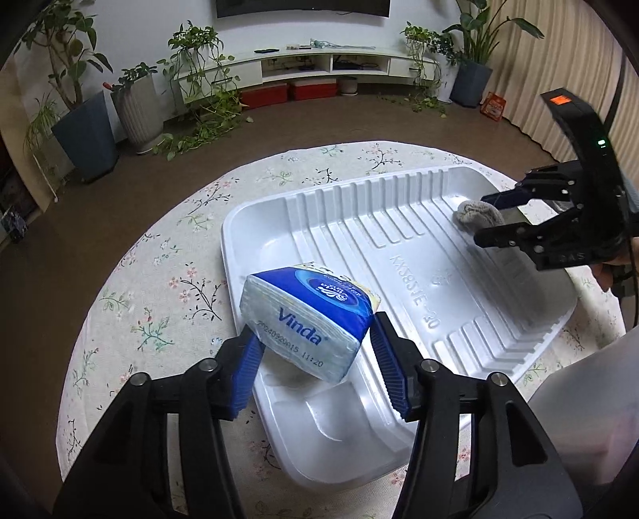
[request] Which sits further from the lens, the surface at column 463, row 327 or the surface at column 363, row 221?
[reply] The surface at column 363, row 221
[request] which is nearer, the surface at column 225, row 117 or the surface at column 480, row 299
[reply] The surface at column 480, row 299
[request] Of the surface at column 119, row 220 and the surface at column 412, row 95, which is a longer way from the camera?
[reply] The surface at column 412, row 95
